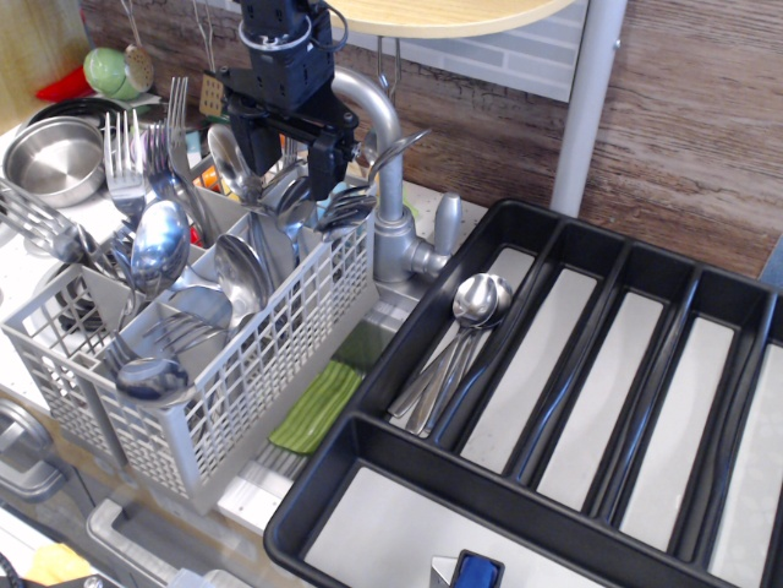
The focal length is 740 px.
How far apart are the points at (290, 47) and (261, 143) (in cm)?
10.1
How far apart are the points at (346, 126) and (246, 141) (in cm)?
8.2
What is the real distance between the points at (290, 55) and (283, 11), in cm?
2.7
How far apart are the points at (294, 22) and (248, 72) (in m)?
0.072
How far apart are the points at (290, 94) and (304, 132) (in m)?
0.031
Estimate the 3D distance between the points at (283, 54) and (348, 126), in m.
0.054
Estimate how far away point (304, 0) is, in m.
0.395
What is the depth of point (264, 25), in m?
0.403
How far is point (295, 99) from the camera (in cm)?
43.7
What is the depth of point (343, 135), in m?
0.455
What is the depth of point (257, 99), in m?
0.450
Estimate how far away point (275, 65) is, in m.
0.420
